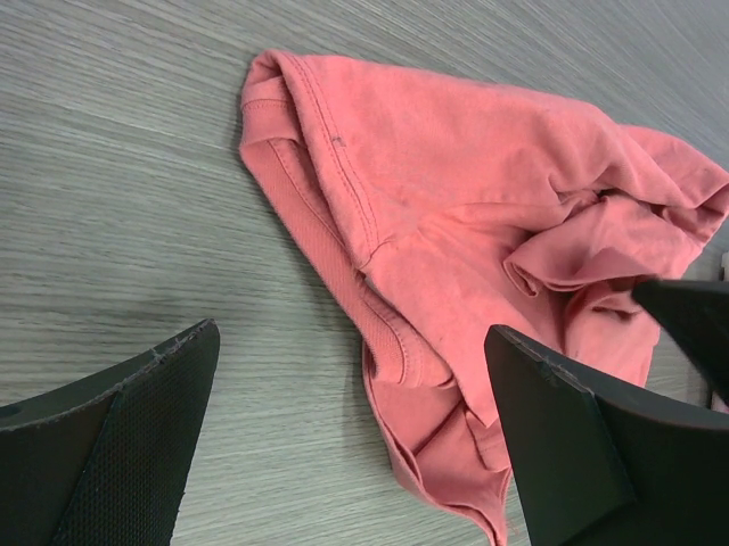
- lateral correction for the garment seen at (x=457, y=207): Right by 6 centimeters.
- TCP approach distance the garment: 11 centimeters.
